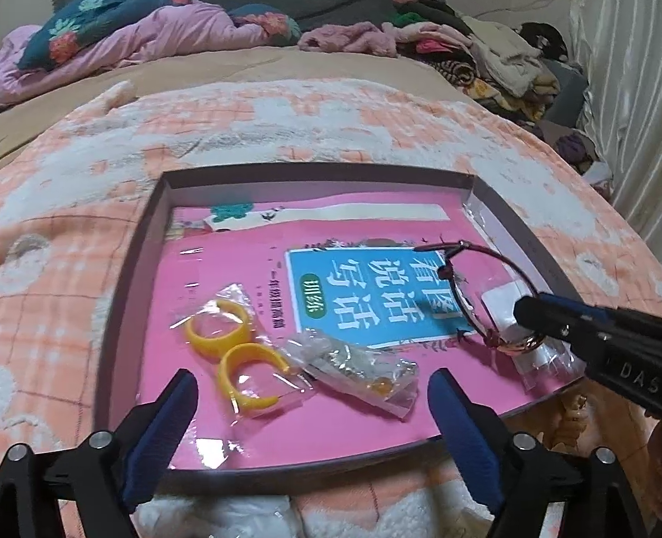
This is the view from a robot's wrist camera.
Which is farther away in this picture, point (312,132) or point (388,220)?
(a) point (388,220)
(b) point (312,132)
b
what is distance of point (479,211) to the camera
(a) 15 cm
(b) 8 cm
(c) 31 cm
c
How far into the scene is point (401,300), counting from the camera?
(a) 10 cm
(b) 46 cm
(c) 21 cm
c
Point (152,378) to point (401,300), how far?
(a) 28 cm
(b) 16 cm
b
